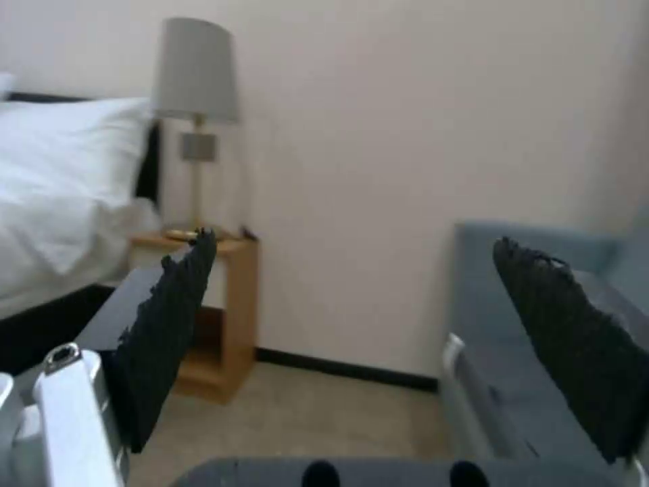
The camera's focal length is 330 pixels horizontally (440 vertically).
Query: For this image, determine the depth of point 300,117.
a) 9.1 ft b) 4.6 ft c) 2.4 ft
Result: b
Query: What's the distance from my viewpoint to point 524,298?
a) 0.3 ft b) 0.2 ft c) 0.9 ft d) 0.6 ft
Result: a
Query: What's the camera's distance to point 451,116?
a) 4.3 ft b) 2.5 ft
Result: a
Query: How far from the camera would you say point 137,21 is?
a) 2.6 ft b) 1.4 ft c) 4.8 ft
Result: c
